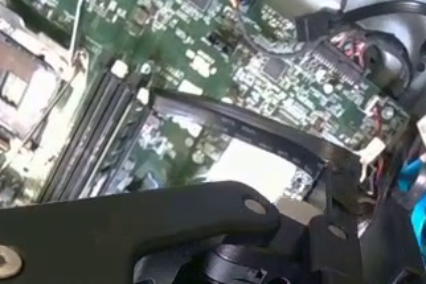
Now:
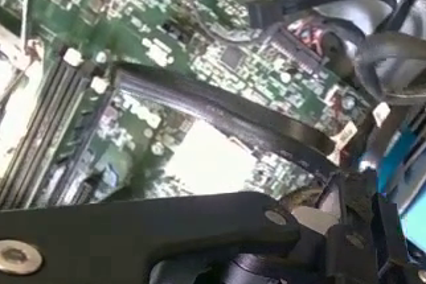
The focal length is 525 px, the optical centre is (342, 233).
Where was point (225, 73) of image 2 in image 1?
[267, 83]
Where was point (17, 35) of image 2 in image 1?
[65, 47]
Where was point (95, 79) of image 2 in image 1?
[141, 91]
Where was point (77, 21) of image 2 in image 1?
[122, 33]
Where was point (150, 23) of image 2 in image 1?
[194, 35]
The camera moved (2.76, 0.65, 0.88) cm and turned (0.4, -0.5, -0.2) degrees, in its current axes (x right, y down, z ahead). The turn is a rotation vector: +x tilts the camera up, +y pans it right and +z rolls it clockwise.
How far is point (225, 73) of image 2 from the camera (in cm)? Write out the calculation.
Same point in image 1: (267, 83)
Lens distortion: small
Corrected for the turn = (267, 83) rotated by (-0.4, 0.5, 0.2) degrees = (272, 87)
Shift in x = 272 - 225 = 47 px
Pixels from centre = 272 - 342 = -70 px
Depth = (focal length · move right - pixels from centre · move ahead) / shift = (525 · 2.76 - (-70) · 0.88) / 47 = (1449 - (-61.6)) / 47 = 1510.6 / 47 = 32.1 cm
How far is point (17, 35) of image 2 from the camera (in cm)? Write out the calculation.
Same point in image 1: (65, 47)
Lens distortion: small
Corrected for the turn = (65, 47) rotated by (-0.4, 0.5, 0.2) degrees = (72, 51)
Shift in x = 72 - 17 = 55 px
Pixels from centre = 72 - 342 = -270 px
Depth = (focal length · move right - pixels from centre · move ahead) / shift = (525 · 2.76 - (-270) · 0.88) / 55 = (1449 - (-237.6)) / 55 = 1686.6 / 55 = 30.7 cm
